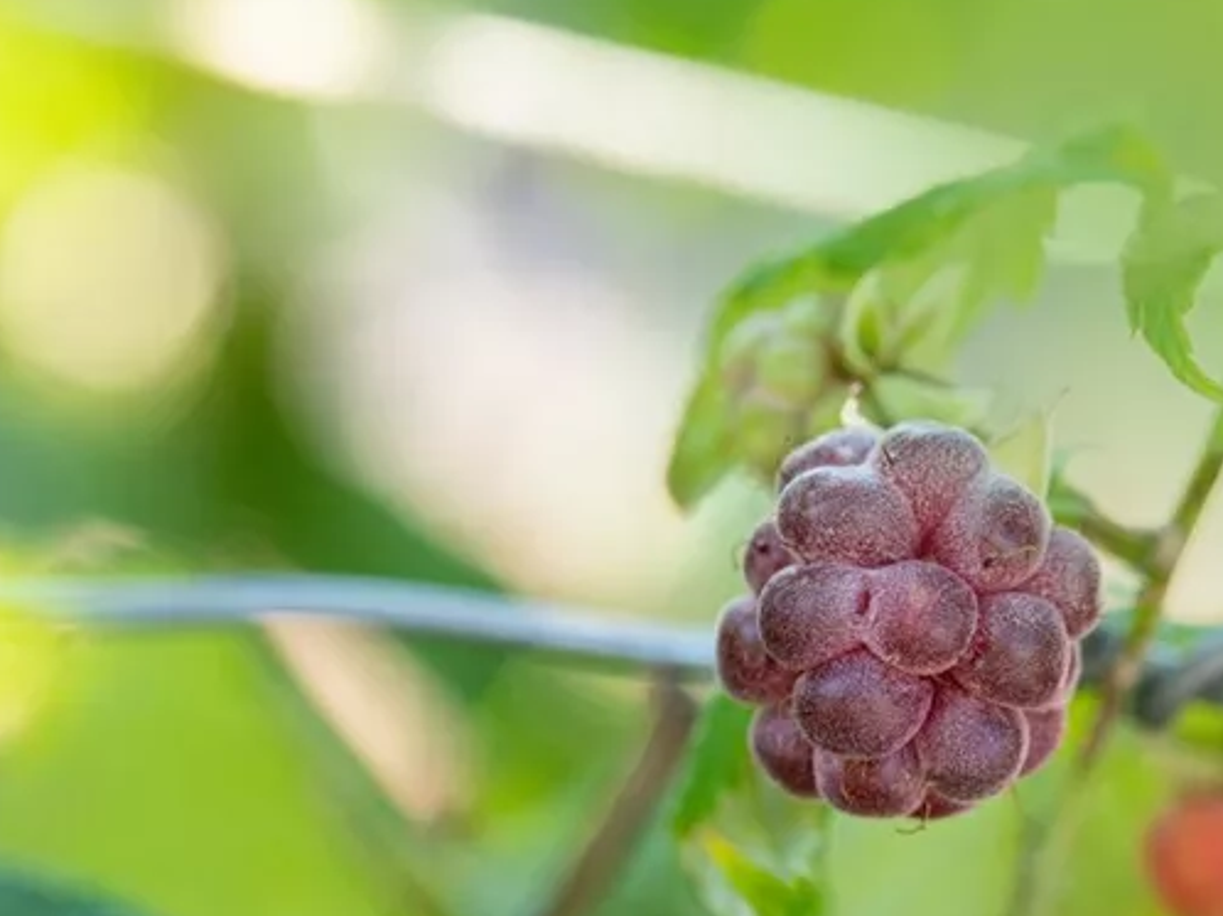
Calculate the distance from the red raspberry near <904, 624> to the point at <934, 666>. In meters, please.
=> Approx. 0.002m.
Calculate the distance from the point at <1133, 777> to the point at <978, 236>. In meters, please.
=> Approx. 0.060m.
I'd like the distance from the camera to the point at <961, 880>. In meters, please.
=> Approx. 0.209m.
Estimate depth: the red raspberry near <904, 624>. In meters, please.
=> Approx. 0.138m.
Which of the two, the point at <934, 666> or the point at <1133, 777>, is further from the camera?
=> The point at <1133, 777>.
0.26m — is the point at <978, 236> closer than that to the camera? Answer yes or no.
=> Yes.
